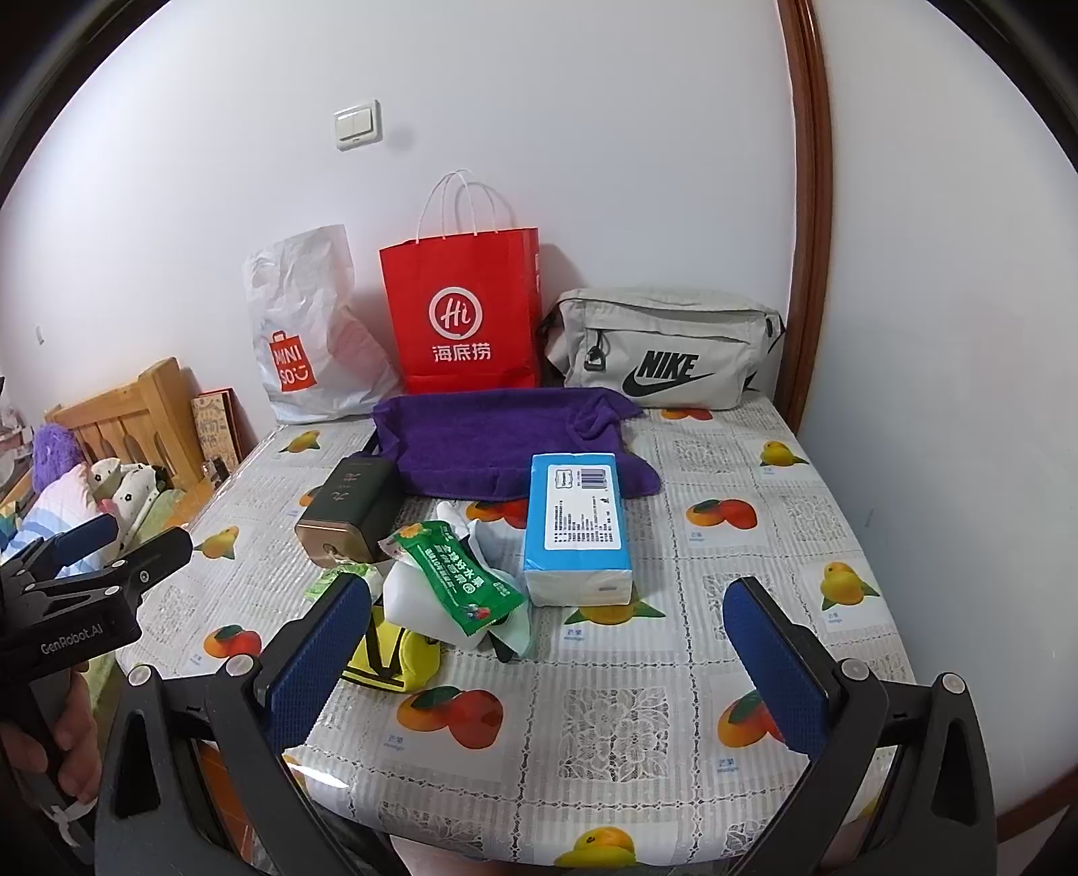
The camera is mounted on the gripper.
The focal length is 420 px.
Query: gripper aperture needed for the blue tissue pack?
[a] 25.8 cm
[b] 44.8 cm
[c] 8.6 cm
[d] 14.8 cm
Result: c
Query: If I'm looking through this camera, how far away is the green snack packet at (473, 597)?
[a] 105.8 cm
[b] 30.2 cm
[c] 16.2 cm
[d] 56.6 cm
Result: b
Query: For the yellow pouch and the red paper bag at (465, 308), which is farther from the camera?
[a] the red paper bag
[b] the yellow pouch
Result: a
